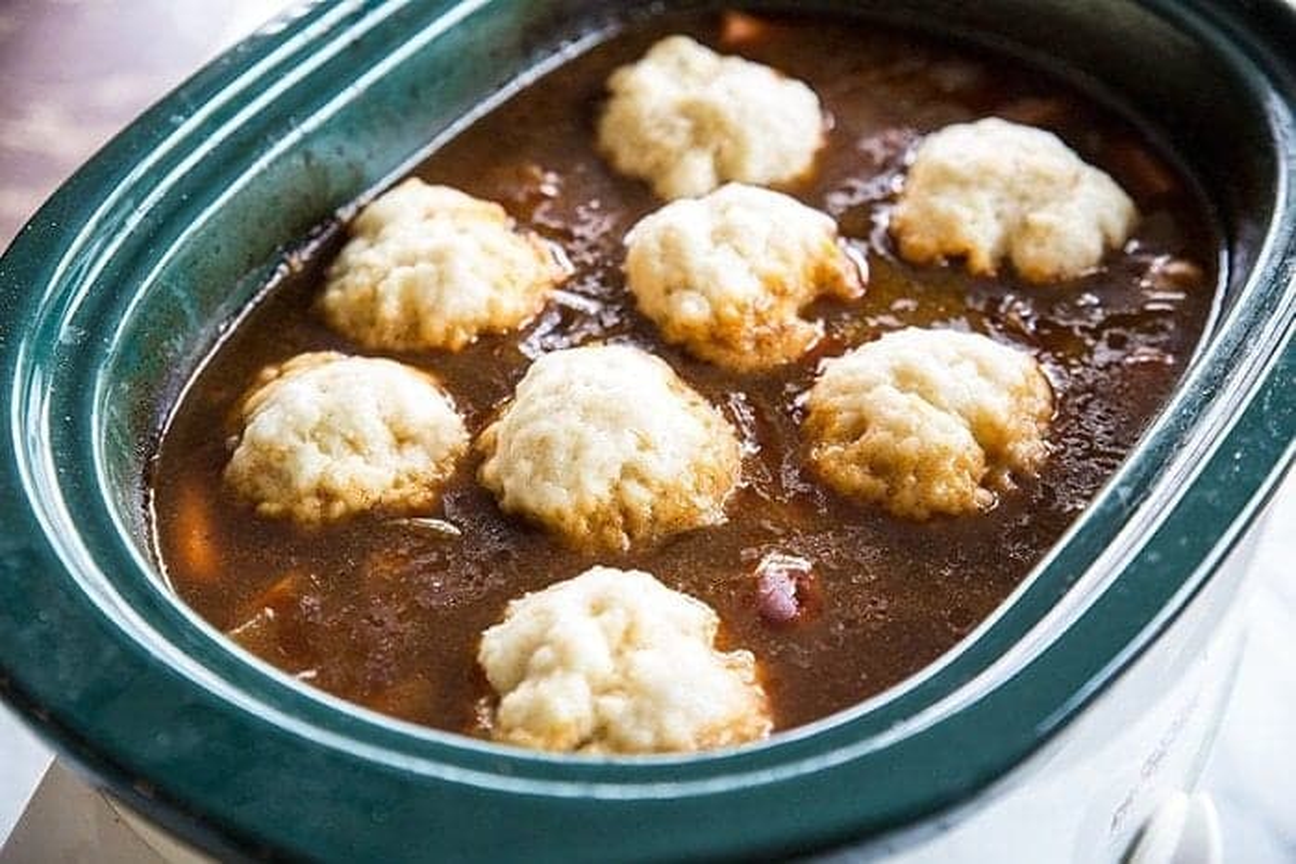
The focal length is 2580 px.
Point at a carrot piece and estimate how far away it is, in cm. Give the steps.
Location: (195, 535)
Endpoints: (186, 483), (204, 581)
Apparent span = √((204 − 186)² + (581 − 483)²) = 100 px
True span ≈ 2.3 cm
Distance = focal length × true span ÷ apparent span = 2580 × 2.3 ÷ 100 = 59.3 cm
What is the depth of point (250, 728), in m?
0.487
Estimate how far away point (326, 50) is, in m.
0.659
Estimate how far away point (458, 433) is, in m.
0.609
